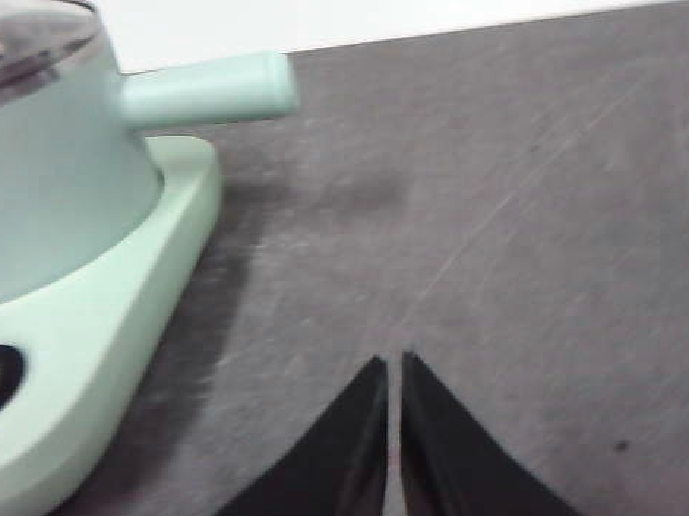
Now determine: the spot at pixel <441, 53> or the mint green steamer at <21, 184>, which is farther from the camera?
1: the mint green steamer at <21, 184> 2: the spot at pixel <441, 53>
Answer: 2
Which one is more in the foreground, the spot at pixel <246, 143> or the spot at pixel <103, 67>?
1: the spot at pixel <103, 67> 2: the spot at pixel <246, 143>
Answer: 1
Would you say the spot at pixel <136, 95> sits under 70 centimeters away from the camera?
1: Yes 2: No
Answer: 1
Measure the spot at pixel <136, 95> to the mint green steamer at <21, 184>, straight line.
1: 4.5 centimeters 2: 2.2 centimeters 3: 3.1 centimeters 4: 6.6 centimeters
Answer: 4
